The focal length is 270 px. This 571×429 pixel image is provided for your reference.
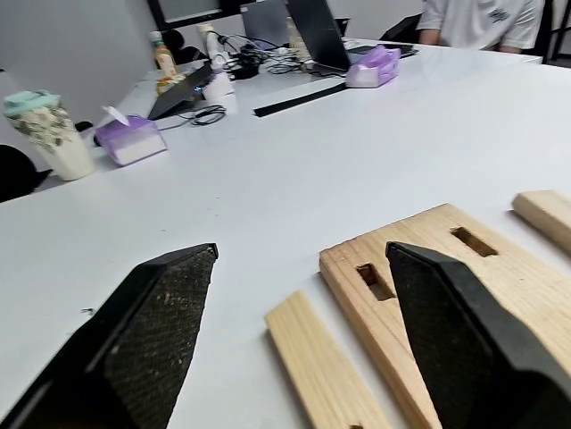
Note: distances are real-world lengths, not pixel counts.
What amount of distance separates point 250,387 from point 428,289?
0.135 meters

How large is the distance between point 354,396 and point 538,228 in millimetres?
216

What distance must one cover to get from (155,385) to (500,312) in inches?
3.03

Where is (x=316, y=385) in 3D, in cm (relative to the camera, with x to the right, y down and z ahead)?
(1.2, 7.9, 13.9)

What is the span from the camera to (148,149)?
499 mm

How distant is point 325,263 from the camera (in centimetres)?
20.2

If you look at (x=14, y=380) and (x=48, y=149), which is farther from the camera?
(x=48, y=149)

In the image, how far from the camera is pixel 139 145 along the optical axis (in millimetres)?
490

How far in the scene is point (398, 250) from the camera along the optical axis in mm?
90

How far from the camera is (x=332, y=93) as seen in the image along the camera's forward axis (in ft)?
2.059

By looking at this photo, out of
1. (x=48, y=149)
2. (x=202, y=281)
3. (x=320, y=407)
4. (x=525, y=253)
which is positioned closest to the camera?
(x=202, y=281)

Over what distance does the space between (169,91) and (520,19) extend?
1277mm

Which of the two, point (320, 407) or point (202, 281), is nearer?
point (202, 281)

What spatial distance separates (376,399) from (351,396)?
2.2cm

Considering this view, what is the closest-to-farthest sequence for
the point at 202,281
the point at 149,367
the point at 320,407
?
1. the point at 149,367
2. the point at 202,281
3. the point at 320,407

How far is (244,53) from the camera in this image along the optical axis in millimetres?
930

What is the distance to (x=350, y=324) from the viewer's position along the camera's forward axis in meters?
0.182

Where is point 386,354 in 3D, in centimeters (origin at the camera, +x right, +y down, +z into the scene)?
(5.0, 6.5, 14.4)

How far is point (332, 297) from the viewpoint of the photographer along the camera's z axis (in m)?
0.203

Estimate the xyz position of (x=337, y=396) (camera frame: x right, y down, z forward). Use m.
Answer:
(0.022, 0.081, 0.134)

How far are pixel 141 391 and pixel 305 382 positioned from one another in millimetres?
103

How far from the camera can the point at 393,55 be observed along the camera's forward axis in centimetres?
62.2

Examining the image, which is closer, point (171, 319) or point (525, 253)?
point (171, 319)
